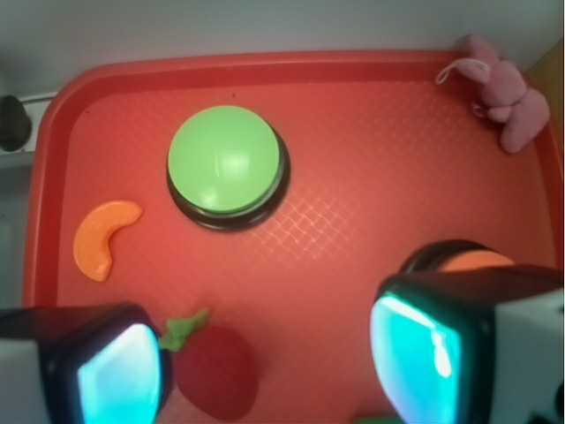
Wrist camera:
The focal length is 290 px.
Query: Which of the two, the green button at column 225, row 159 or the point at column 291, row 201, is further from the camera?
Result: It would be the point at column 291, row 201.
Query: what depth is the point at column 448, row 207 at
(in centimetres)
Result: 20.7 cm from the camera.
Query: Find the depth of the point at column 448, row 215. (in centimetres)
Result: That's 20.6 cm.
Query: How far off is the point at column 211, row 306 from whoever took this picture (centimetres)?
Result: 19.6 cm or so.
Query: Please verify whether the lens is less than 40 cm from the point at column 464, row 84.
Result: yes
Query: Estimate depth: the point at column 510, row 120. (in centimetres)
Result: Around 19.9 cm.
